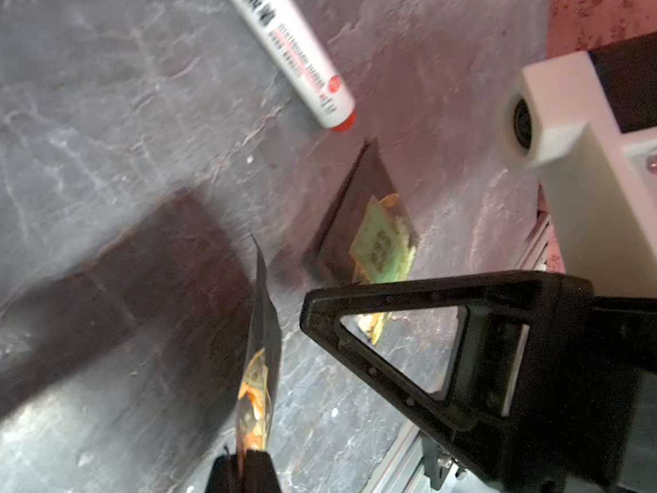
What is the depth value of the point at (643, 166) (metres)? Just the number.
0.153
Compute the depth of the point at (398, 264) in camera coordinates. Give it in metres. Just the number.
0.257
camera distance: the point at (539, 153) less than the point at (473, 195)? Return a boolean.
true
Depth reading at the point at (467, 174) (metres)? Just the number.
0.352
